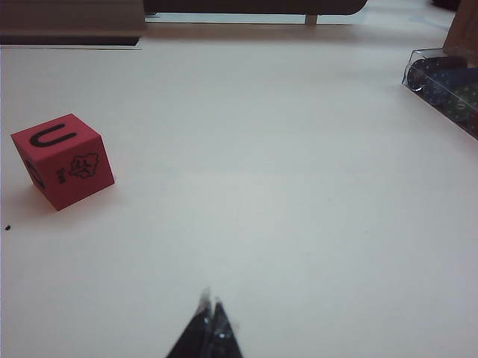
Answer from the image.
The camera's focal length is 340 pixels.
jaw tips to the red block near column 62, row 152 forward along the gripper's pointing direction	159 millimetres
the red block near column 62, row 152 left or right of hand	Left
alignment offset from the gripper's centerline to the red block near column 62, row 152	Left by 128 millimetres, down by 34 millimetres
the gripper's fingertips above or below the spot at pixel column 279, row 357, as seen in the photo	Above
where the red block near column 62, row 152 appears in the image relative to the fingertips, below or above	Above
